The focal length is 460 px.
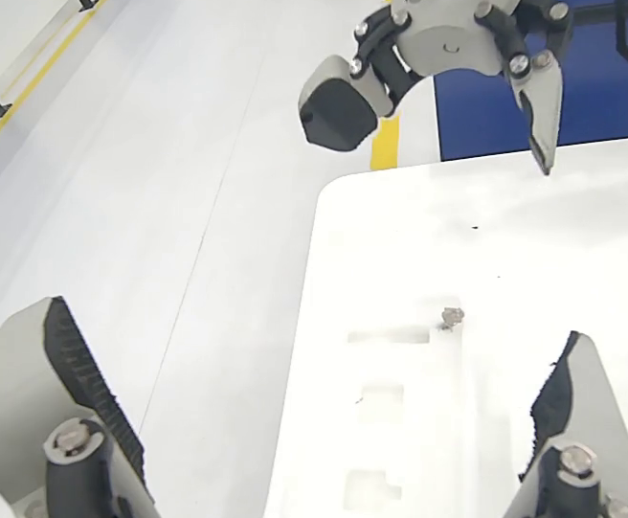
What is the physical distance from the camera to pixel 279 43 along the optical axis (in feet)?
8.408

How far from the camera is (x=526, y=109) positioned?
0.223 metres

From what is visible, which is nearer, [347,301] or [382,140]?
[347,301]

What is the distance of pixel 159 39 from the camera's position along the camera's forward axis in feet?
10.116

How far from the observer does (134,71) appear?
113.63 inches

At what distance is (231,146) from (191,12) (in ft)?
5.457

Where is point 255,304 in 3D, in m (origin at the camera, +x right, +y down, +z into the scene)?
(-0.187, 0.144, 1.460)

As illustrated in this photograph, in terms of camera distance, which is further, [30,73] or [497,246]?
[30,73]

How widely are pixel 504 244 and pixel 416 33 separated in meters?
0.406

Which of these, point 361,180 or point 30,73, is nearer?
point 361,180

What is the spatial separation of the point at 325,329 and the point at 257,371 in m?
0.803

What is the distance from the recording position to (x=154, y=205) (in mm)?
1951

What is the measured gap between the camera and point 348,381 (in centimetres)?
49.4

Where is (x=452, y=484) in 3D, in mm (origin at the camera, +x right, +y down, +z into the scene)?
(126, 205, 390)

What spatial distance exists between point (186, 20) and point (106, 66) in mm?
591

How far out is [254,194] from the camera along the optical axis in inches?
71.42

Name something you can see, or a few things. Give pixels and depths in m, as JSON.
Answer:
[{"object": "white tray", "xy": [310, 471], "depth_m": 0.437}]

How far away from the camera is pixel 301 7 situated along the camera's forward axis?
2768 mm
